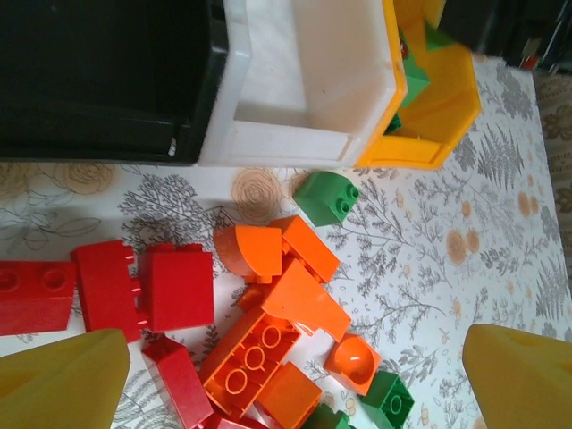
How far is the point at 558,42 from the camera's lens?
19.2 cm

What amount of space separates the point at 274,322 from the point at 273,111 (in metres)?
0.153

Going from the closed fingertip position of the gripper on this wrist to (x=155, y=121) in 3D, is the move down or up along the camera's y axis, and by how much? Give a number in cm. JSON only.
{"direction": "up", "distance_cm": 7.9}

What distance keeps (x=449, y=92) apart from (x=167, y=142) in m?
0.259

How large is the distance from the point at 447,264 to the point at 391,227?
0.324ft

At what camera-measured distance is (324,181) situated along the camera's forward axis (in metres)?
0.260

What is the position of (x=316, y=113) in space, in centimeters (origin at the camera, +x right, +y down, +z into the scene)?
(2.2, -8.0, 27.4)

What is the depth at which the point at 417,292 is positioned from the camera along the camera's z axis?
1.107 feet

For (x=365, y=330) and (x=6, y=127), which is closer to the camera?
(x=6, y=127)

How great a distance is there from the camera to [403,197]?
0.345 metres

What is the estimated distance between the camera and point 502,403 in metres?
0.078

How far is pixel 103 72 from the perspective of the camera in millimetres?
193

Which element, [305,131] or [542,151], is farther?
[542,151]

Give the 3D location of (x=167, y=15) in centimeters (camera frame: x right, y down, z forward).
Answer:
(-6.6, -10.9, 18.8)

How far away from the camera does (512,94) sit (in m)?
0.557

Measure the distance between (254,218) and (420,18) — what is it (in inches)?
9.92

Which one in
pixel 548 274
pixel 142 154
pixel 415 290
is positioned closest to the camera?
pixel 142 154

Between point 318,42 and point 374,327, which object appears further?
point 374,327

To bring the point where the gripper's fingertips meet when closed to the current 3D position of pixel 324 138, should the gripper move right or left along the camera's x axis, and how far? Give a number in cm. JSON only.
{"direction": "right", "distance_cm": 2.2}

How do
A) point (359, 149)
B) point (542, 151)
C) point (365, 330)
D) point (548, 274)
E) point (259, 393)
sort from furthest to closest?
point (542, 151) → point (548, 274) → point (365, 330) → point (359, 149) → point (259, 393)

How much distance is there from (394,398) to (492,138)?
388 mm

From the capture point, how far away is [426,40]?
0.323 m

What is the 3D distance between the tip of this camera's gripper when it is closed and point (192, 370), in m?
0.102

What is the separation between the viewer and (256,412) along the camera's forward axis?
0.220 m

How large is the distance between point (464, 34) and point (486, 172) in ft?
0.966

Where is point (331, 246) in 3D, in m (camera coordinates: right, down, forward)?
(0.034, 0.025, 0.280)

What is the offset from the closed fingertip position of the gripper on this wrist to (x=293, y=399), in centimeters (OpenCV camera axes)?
(0.1, 7.8, 11.7)
